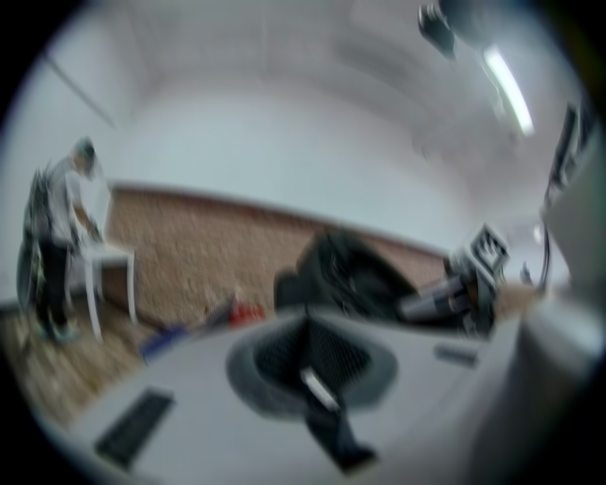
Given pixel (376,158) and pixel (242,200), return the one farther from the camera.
pixel (376,158)
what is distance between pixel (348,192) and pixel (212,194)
45.2 inches
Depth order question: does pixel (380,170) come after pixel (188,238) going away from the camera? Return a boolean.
true
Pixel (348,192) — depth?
47.7 inches
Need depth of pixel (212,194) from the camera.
39.7 inches
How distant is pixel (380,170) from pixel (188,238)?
76.5 inches
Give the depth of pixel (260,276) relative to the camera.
46.1 inches
